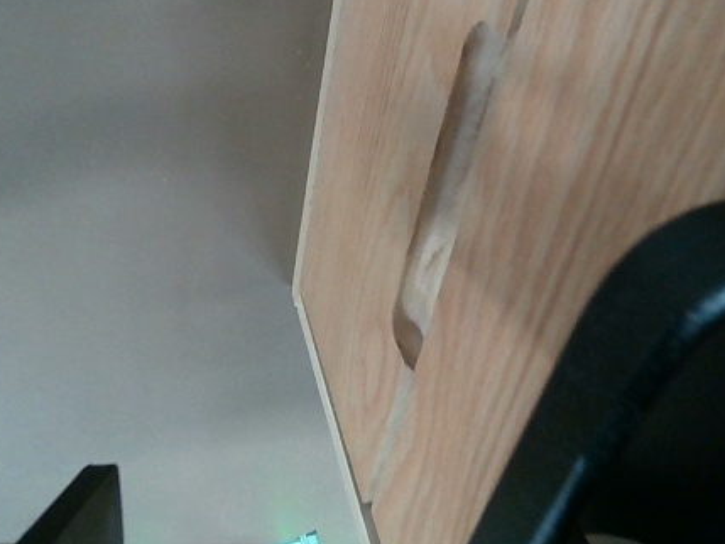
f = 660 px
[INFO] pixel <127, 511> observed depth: 0.531 meters
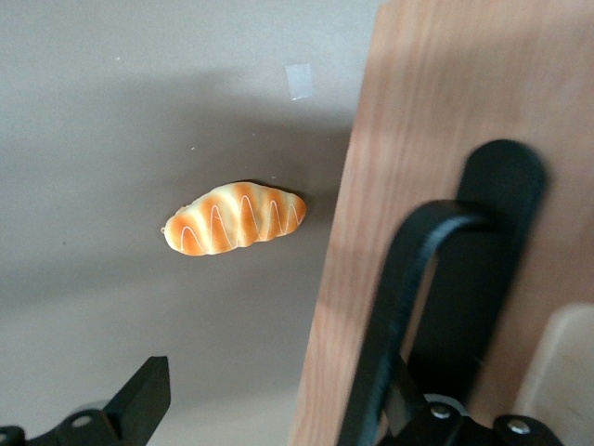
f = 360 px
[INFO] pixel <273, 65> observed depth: 0.328 meters
